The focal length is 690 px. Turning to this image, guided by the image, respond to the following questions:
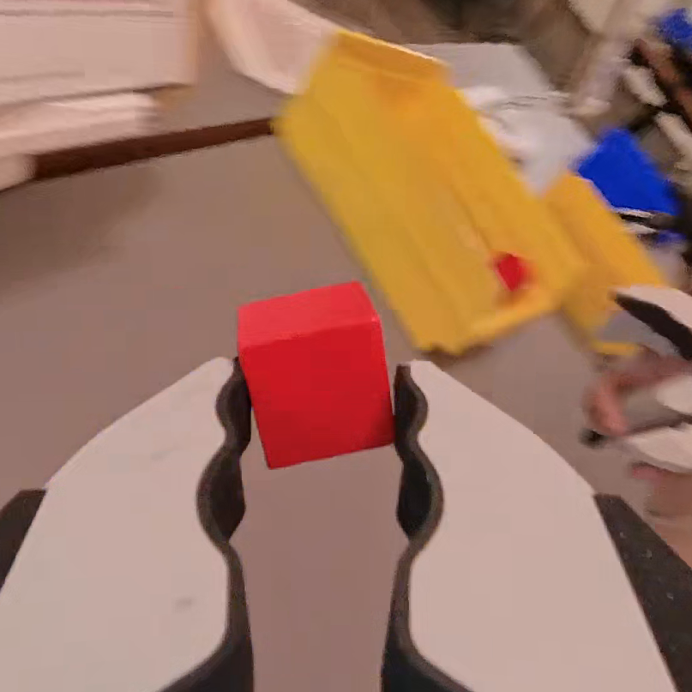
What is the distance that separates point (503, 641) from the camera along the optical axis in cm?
7.0

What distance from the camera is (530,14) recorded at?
207.72 inches

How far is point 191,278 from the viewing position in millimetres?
491

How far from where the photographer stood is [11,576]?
0.247 ft

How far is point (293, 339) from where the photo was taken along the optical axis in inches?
4.63

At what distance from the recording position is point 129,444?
0.099 metres

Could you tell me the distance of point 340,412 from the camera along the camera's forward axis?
12.2cm

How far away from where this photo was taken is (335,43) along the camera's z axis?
644 millimetres
